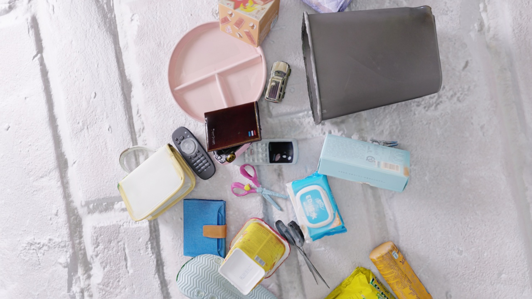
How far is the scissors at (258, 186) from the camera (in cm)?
83.8
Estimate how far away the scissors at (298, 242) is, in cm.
80.5
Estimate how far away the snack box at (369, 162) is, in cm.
76.5
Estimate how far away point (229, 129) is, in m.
0.795
